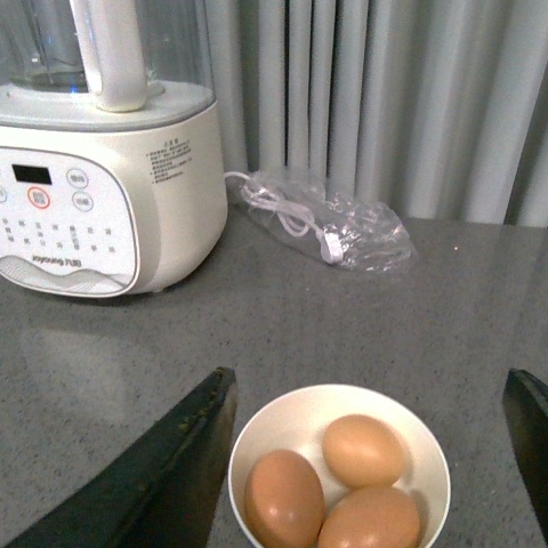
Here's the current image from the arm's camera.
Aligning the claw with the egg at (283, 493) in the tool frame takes 3.0 cm to the left and 14.4 cm down.
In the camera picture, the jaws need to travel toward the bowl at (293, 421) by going down.
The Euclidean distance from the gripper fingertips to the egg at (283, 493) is 16.4 cm.
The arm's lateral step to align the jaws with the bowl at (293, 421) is 2.9 cm to the left.
